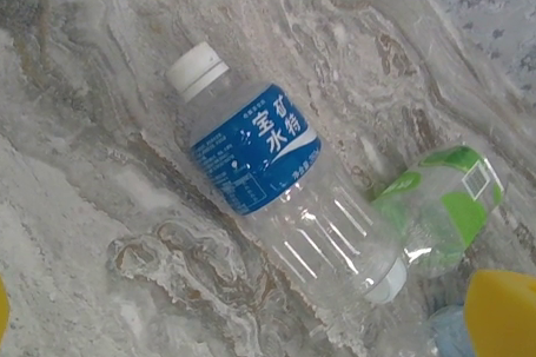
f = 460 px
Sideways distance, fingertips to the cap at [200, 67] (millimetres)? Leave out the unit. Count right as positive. -18
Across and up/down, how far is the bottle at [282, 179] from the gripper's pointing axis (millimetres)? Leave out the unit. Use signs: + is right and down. [24, 56]
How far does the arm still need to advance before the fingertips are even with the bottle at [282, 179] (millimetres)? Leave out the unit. 131
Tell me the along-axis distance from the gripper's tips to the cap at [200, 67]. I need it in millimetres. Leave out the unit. 167
